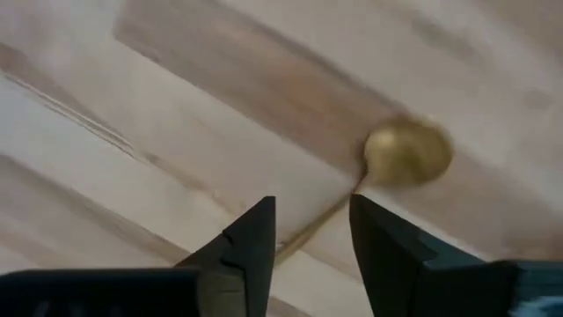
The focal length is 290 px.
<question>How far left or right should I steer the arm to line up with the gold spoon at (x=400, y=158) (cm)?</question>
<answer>4.9 centimeters right</answer>
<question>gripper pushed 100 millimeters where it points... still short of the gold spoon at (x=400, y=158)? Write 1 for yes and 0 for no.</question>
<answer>0</answer>
